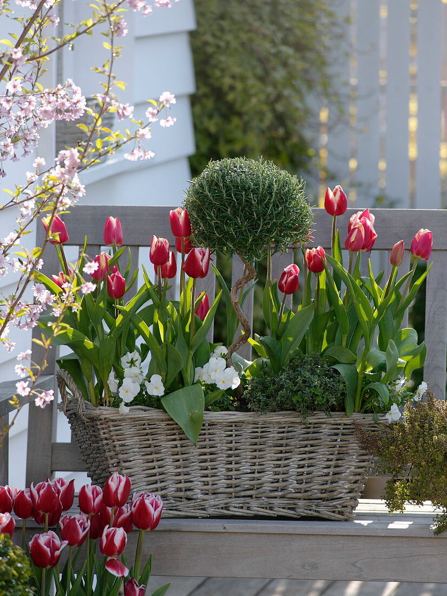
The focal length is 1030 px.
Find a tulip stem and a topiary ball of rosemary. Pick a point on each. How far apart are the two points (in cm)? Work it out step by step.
Tulip stem: at (138, 554), depth ≈ 167.1 cm
Topiary ball of rosemary: at (247, 207), depth ≈ 167.9 cm
Gap across the image ≈ 58.8 cm
Depth gap = 167.9 − 167.1 = 0.8 cm
Total distance = √(gap across the image² + depth gap²) = √(58.8² + 0.8²) = 58.8 cm
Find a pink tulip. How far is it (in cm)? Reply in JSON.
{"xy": [146, 510], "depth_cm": 163.7}
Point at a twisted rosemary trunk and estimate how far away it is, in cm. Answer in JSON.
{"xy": [239, 310], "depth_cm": 176.7}
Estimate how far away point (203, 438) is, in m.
1.739
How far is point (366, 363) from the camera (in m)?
1.748
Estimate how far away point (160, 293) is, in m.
1.765
